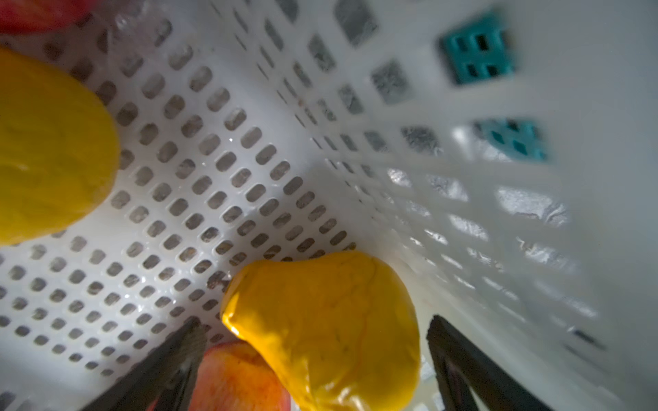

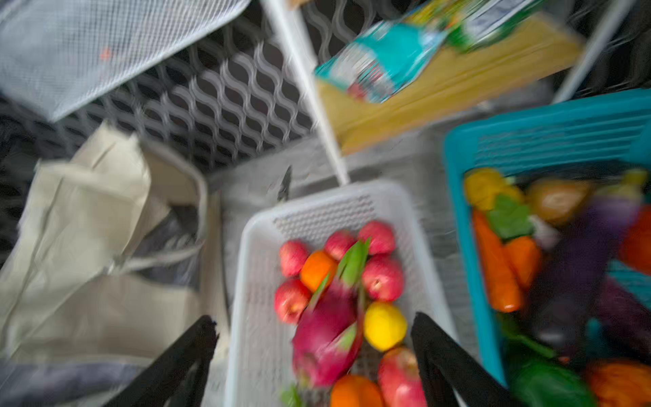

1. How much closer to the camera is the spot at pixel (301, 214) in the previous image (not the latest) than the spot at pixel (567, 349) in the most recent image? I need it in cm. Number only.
9.7
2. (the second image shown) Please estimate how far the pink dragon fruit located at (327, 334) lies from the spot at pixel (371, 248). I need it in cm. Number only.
12.6
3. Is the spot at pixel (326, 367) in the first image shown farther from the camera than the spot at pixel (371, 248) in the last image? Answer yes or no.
No
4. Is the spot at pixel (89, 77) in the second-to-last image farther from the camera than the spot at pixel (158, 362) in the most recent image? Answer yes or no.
Yes
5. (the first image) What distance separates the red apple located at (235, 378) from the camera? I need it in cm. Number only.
10.4
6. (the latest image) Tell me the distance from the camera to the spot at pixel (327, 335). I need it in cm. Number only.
27.3
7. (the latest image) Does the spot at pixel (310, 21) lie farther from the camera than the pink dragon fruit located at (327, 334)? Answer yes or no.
Yes
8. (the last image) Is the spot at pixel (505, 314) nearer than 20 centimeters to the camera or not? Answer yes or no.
No
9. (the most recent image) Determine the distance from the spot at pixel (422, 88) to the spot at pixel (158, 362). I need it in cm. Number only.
34.5
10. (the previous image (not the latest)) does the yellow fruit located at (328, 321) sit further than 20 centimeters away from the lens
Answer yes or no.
No
